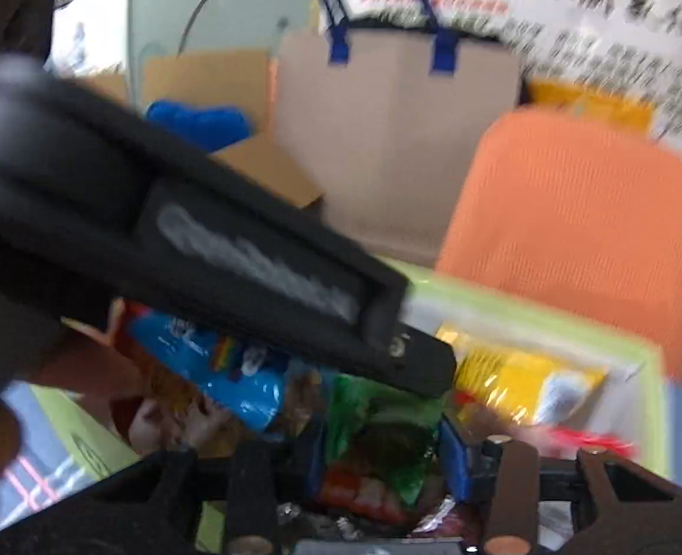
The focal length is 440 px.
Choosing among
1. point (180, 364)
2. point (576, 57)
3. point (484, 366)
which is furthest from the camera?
point (576, 57)

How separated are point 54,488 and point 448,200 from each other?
0.67 metres

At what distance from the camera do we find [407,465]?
0.420 feet

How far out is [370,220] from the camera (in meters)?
0.78

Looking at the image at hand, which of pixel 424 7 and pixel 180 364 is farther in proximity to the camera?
pixel 424 7

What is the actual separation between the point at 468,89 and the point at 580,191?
25.0cm

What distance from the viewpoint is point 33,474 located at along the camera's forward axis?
203mm

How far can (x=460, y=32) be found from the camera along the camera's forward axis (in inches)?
25.57

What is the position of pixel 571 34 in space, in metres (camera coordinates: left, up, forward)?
(-0.430, 0.488, 0.669)

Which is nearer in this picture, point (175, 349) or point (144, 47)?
point (175, 349)

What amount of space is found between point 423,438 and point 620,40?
864 millimetres

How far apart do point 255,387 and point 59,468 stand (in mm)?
179

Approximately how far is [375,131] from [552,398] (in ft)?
2.01

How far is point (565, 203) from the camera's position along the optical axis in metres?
0.51

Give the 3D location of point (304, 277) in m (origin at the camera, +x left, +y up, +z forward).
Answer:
(0.006, 0.000, 0.067)

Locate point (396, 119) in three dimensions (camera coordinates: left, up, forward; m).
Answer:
(-0.088, 0.262, 0.687)

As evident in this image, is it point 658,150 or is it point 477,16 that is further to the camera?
point 477,16

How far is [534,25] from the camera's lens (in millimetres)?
702

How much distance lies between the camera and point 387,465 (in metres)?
0.13

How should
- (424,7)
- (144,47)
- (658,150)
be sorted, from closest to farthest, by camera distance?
(658,150)
(424,7)
(144,47)

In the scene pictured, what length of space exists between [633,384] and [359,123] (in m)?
0.63

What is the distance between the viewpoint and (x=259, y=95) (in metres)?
0.76

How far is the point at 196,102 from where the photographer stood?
807 millimetres
